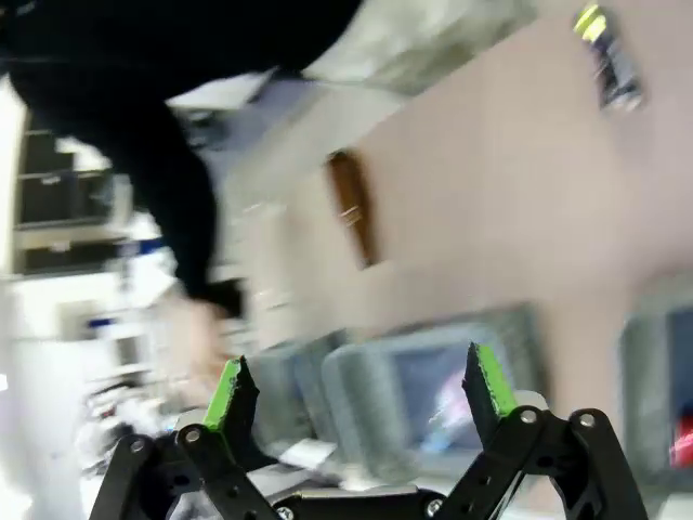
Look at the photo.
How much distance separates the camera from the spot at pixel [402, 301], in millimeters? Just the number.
593
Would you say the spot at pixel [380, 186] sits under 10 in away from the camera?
no
